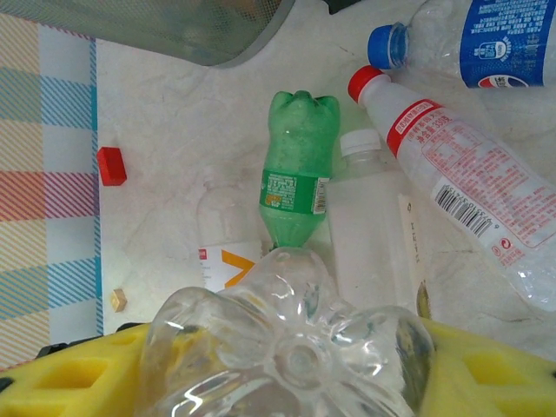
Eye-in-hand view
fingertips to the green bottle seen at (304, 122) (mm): 212
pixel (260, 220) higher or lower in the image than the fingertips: higher
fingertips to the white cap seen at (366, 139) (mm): 198
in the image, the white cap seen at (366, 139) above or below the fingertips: above
